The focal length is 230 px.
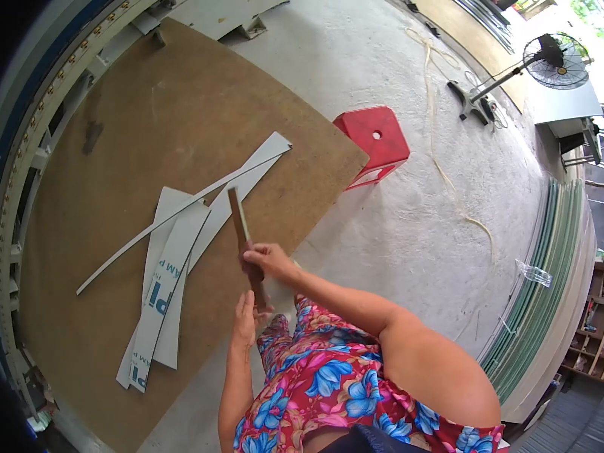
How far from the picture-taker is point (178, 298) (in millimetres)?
593

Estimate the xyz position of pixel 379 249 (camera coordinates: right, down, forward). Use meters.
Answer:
(0.423, 0.125, 1.233)

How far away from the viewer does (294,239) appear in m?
0.675

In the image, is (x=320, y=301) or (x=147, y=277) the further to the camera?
(x=147, y=277)

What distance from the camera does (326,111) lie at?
122.7 centimetres

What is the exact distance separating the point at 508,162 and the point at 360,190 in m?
1.383

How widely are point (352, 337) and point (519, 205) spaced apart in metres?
1.935

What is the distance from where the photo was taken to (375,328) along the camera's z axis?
1.183ft

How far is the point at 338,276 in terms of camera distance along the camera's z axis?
3.914 ft

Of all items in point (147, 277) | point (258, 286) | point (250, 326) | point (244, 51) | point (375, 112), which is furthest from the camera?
point (244, 51)

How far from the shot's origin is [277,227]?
2.162 feet

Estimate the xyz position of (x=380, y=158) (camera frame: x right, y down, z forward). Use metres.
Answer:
(0.290, -0.259, 0.815)

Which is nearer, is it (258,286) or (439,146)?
(258,286)

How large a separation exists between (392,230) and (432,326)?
700 mm

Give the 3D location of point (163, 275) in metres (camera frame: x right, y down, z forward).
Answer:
(-0.401, 0.137, 0.573)

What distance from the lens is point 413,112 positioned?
1236 millimetres

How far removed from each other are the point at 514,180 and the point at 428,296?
1263 mm

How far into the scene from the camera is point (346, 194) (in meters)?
1.195

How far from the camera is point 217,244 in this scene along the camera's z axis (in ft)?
2.075

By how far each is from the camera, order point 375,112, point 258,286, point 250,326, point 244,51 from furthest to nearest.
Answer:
point 244,51 → point 375,112 → point 258,286 → point 250,326

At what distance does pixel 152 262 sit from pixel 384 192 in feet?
3.762

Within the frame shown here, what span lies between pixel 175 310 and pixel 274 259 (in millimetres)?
403

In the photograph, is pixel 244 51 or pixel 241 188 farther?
pixel 244 51
